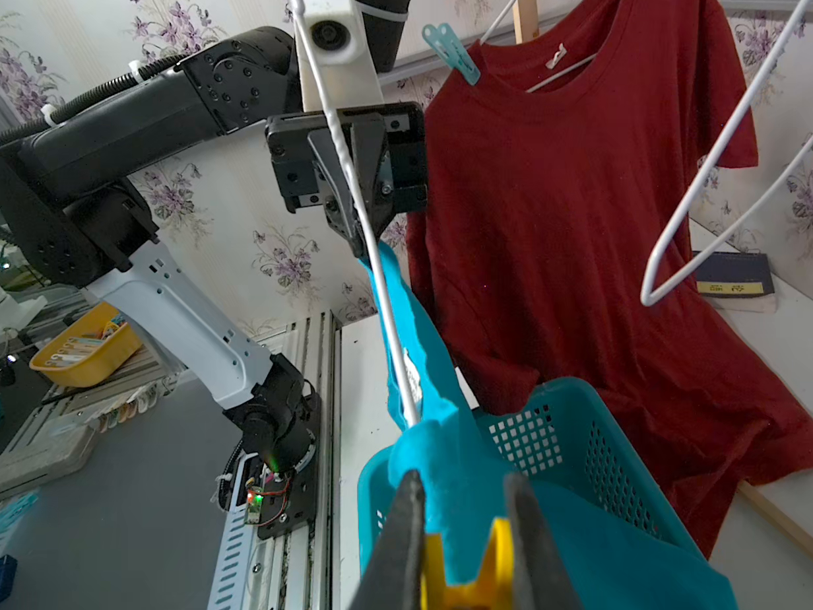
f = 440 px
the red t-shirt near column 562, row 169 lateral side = Right.
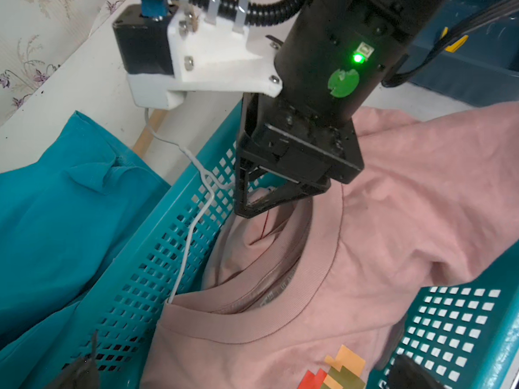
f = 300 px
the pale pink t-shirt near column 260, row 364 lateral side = Right.
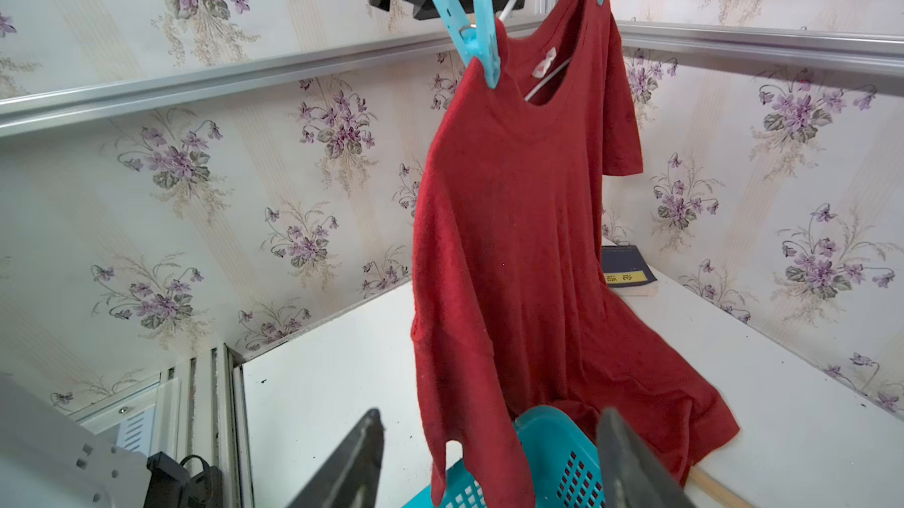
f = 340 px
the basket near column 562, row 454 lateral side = Right.
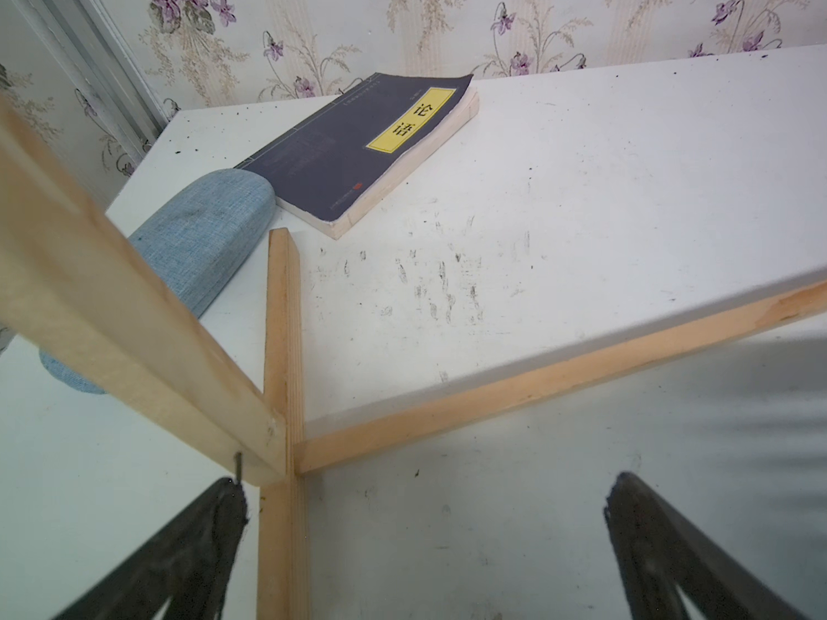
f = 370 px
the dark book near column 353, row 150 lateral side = Left.
